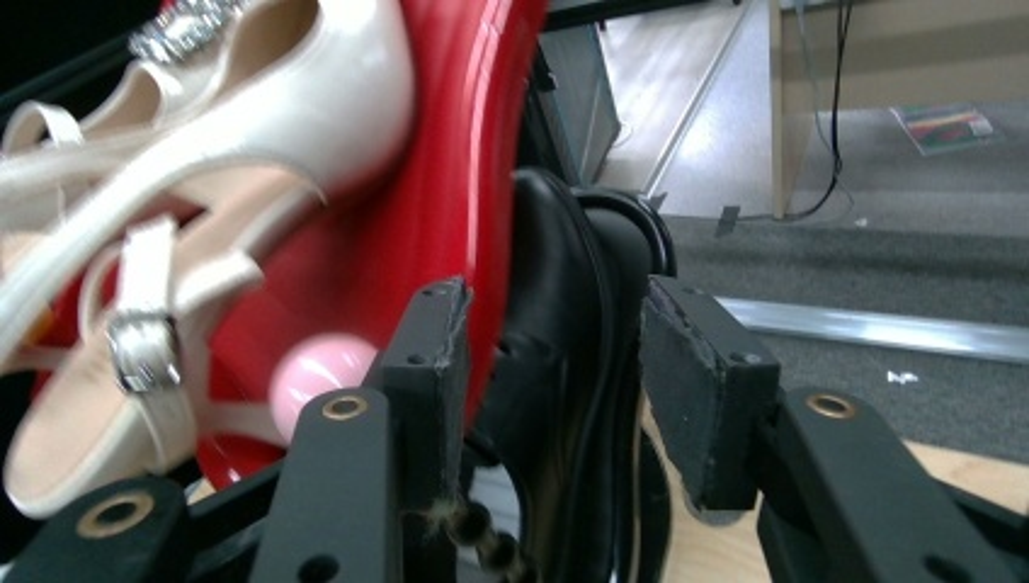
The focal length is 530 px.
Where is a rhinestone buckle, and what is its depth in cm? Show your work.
Position in the image: (141, 331)
Edges: (138, 312), (151, 389)
Apparent size = √((151 − 138)² + (389 − 312)²) = 78 px
True size ≈ 1.7 cm
Depth = focal length × true size / apparent size = 530 × 1.7 / 78 = 11.6 cm
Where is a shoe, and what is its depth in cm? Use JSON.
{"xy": [297, 139], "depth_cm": 15.5}
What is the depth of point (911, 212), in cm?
138.4
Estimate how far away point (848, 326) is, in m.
1.213
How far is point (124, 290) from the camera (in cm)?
11.8
